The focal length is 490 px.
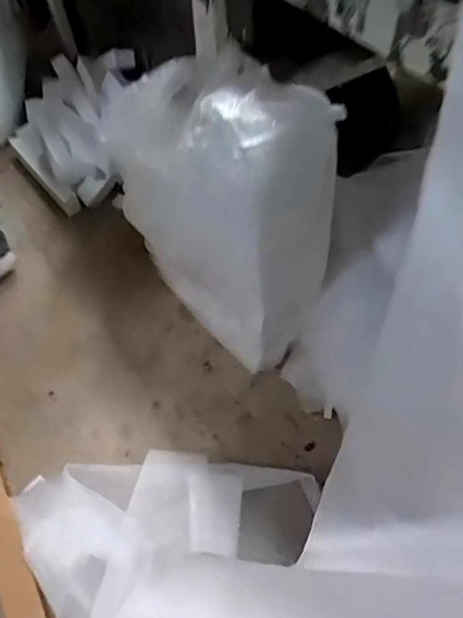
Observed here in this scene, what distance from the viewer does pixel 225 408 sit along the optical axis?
106.9cm

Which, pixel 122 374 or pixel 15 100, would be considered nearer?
pixel 122 374

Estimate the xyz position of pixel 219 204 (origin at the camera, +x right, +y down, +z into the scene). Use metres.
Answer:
(-0.021, -0.182, 0.857)

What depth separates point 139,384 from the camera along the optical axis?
1.132 metres

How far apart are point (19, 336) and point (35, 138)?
0.734m

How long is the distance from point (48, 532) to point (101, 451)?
230mm

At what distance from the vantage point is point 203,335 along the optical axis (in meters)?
1.170

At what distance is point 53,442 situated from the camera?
3.467 ft

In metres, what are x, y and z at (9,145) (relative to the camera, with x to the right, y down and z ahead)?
(-0.756, -0.559, 1.682)

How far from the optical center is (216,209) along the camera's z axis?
0.875 metres

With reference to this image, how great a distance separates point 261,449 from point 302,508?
5.64 inches

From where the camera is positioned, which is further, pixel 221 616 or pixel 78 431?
pixel 78 431

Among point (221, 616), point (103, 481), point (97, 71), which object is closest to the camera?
point (221, 616)

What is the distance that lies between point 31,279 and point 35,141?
536mm

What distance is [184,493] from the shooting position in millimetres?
931

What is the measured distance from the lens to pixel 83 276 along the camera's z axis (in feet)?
4.376

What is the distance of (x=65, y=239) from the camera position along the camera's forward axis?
58.30 inches

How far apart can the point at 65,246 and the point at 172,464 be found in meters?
0.800

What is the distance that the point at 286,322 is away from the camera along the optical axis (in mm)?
1050

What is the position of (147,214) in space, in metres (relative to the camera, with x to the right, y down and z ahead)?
(-0.183, -0.206, 1.073)

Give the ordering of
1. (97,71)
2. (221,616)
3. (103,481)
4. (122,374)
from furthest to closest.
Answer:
(97,71)
(122,374)
(103,481)
(221,616)

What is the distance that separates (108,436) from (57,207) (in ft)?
2.608
